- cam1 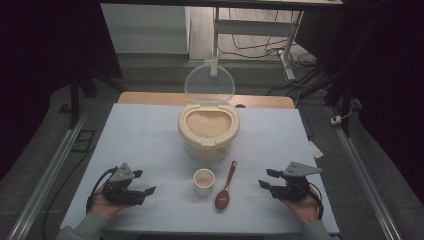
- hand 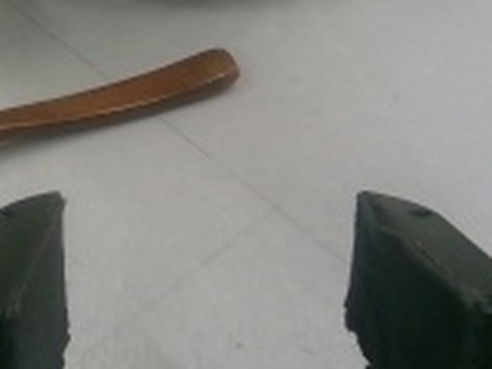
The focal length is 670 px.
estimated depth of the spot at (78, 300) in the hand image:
0.17 metres.
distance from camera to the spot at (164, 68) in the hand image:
0.22 metres.
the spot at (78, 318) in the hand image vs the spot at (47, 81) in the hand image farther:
The spot at (47, 81) in the hand image.
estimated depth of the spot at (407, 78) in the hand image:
0.23 metres.
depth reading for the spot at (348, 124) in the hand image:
0.21 metres.
